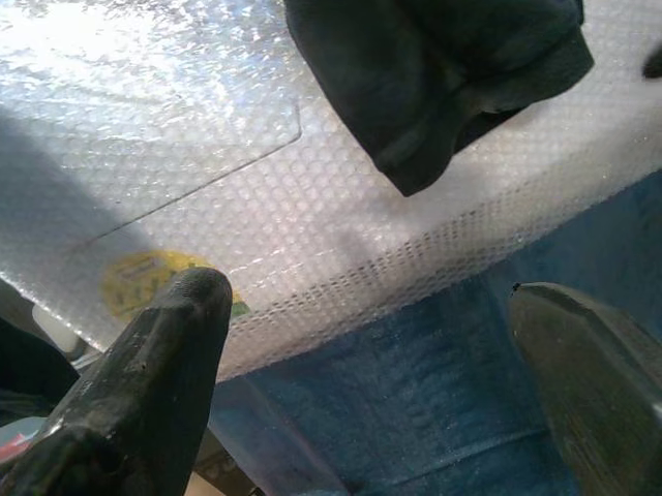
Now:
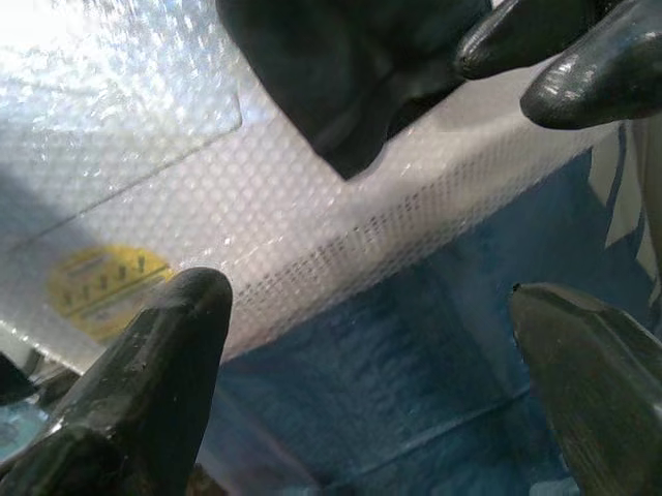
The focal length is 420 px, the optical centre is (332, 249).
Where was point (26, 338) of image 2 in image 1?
[80, 332]
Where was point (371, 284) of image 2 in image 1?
[418, 299]
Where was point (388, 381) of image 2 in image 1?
[426, 396]
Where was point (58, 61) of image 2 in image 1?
[125, 71]
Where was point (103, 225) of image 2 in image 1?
[158, 231]
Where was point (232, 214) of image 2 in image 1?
[284, 225]
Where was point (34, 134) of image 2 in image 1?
[99, 143]
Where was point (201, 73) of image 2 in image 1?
[264, 85]
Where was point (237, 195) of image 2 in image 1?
[291, 207]
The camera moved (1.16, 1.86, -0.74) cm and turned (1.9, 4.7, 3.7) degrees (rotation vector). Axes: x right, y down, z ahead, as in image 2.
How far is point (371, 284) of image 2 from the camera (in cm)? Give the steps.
Same point in image 1: (418, 299)
Lens distortion: small
Without the rotation = (418, 299) rotated by (-1.9, -4.7, -3.7) degrees = (386, 308)
Disparity in y = 308 − 284 = 24 px
Pixels from centre = 308 − 249 = 59 px
Depth = (focal length × move down − pixels from centre × move ahead) ÷ disparity = (420 × 1.86 − 59 × (-0.74)) ÷ 24 = (781.2 − (-43.66)) ÷ 24 = 824.86 ÷ 24 = 34.4 cm
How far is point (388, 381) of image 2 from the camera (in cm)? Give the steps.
Same point in image 1: (426, 396)
Lens distortion: small
Without the rotation = (426, 396) rotated by (-1.9, -4.7, -3.7) degrees = (401, 404)
Disparity in y = 404 − 381 = 23 px
Pixels from centre = 404 − 249 = 155 px
Depth = (focal length × move down − pixels from centre × move ahead) ÷ disparity = (420 × 1.86 − 155 × (-0.74)) ÷ 23 = (781.2 − (-114.7)) ÷ 23 = 895.9 ÷ 23 = 39.0 cm
